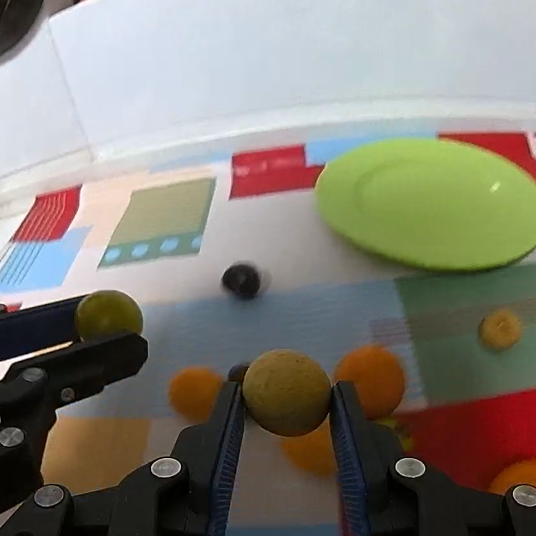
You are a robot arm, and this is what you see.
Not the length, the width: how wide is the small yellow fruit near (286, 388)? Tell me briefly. I'd say 2.6 cm.
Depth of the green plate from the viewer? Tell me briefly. It's roughly 34.3 cm from the lens.
